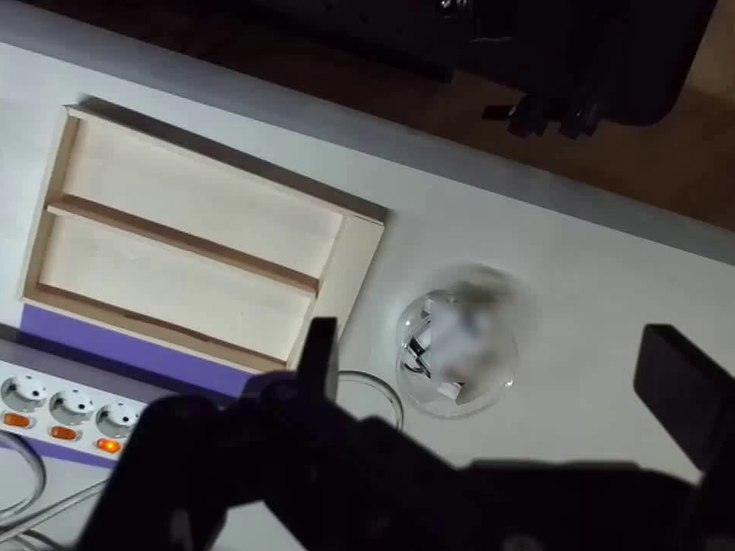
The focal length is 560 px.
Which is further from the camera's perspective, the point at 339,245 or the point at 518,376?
the point at 518,376

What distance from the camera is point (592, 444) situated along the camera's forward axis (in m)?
0.653

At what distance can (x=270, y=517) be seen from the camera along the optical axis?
0.638 m

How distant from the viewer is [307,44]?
130.9 centimetres

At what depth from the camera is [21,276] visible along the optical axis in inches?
19.89

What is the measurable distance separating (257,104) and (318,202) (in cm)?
10.2

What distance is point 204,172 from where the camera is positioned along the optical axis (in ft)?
1.683

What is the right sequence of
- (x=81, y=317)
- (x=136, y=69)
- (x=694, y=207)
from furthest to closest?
(x=694, y=207) → (x=81, y=317) → (x=136, y=69)

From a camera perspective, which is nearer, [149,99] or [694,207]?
[149,99]

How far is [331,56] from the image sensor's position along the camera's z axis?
1322 millimetres

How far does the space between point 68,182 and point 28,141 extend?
0.146 ft

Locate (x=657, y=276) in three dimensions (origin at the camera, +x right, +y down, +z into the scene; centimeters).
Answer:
(31.3, 0.1, 59.7)

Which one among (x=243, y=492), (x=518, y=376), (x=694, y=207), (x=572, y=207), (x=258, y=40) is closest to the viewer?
(x=243, y=492)

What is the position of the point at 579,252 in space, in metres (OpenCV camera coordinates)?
(0.222, -0.024, 0.579)

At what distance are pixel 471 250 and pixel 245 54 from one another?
0.957m

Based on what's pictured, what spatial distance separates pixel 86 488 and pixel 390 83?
3.541 ft

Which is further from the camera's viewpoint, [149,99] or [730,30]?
[730,30]

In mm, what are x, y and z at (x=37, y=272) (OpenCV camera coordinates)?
(-298, -2, 520)

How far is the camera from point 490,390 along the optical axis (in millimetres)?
611

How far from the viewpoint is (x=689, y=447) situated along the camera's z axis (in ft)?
0.433

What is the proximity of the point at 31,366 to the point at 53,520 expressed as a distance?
20.3 cm

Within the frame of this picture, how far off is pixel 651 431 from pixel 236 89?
595mm

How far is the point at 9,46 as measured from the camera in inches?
18.47
